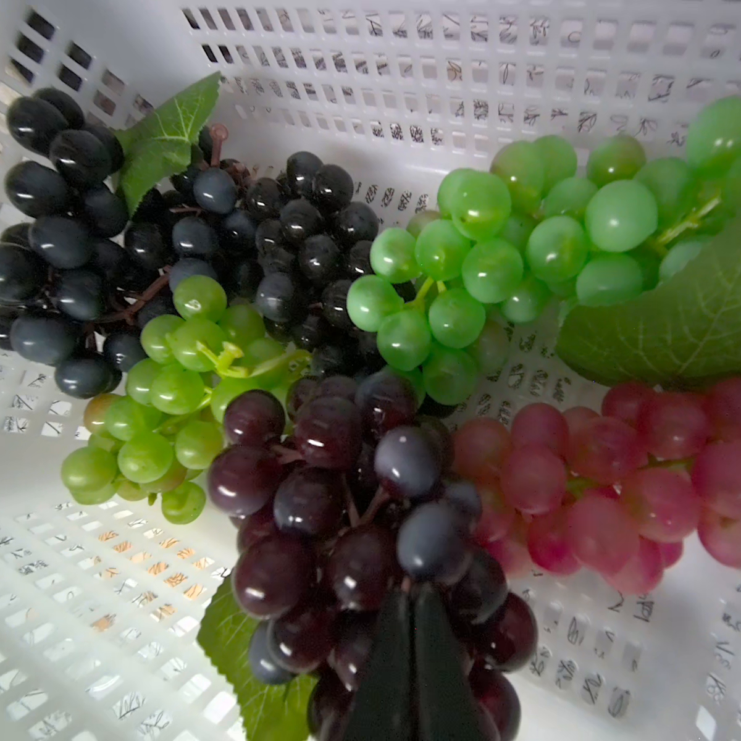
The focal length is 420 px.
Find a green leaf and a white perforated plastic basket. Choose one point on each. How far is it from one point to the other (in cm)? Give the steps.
Green leaf: pixel (159, 140), depth ≈ 17.1 cm
White perforated plastic basket: pixel (7, 611), depth ≈ 13.8 cm
Offset in the image plane ≈ 16.6 cm
Depth offset = 17.1 - 13.8 = 3.3 cm
Total distance = √(offset in the image plane² + depth offset²) = √(16.6² + 3.3²) = 16.9 cm
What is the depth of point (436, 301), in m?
0.14
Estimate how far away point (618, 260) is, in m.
0.12
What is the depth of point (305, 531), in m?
0.09
